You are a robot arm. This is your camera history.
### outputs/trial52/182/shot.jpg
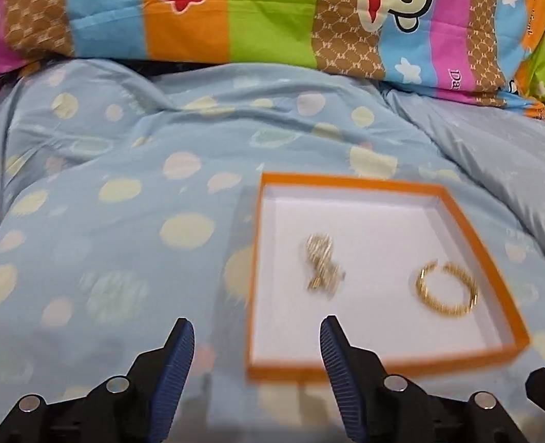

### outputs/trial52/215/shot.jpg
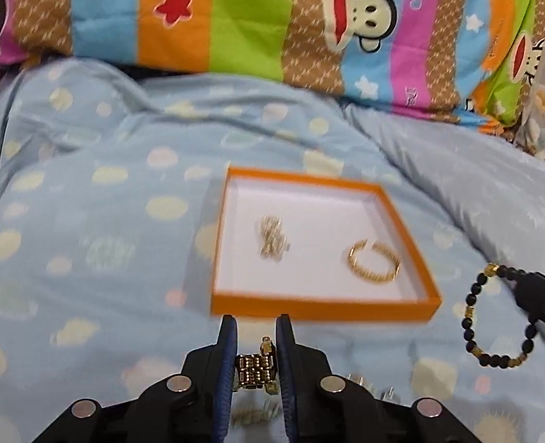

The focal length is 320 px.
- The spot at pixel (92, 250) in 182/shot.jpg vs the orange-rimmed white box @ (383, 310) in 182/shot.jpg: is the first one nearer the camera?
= No
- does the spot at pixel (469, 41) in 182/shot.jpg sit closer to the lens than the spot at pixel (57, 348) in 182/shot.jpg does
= No
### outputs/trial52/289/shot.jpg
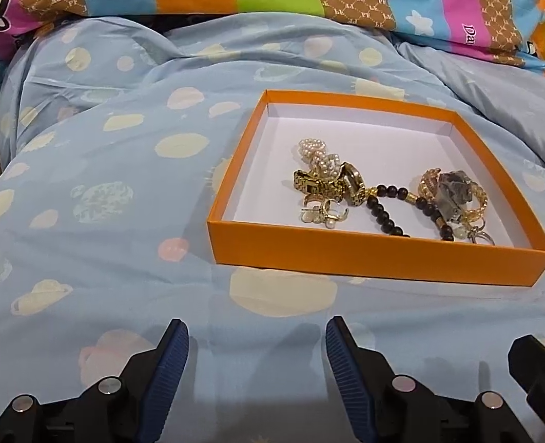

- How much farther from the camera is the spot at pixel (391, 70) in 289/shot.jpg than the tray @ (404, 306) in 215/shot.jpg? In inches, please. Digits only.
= 5.9
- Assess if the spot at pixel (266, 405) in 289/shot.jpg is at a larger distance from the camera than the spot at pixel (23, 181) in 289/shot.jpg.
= No
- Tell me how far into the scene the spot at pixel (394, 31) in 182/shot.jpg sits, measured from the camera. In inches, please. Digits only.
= 19.9
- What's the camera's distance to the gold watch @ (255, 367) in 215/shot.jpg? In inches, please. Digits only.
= 4.3
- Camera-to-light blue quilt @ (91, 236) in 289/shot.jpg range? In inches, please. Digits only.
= 7.5
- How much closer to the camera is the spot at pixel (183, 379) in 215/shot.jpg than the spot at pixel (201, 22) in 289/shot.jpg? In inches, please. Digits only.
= 15.5
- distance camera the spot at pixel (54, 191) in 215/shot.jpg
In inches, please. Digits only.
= 13.5
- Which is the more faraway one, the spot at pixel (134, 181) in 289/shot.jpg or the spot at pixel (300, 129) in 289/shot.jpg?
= spot at pixel (300, 129) in 289/shot.jpg
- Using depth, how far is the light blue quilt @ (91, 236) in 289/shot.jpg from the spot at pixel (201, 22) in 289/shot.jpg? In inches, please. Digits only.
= 18.1
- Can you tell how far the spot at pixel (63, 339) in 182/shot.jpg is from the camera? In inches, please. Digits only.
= 7.2
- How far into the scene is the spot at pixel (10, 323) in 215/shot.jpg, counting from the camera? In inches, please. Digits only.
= 7.5
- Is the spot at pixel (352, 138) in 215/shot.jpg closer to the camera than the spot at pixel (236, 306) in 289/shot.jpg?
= No
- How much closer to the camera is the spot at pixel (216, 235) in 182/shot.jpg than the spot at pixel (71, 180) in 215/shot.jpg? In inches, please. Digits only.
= 3.3
